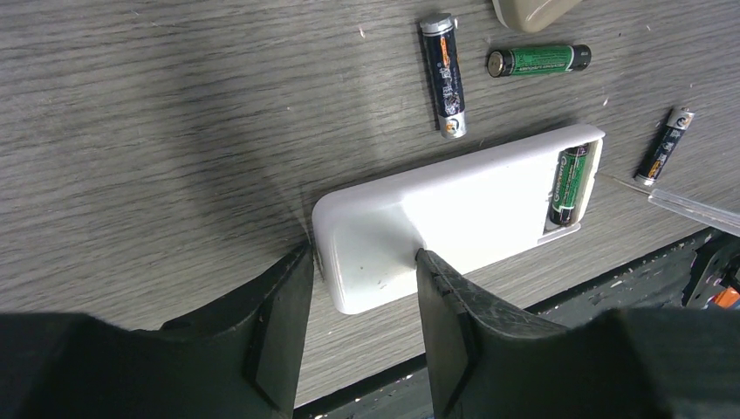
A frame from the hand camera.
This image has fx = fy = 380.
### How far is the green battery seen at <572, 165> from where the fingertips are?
102 mm.

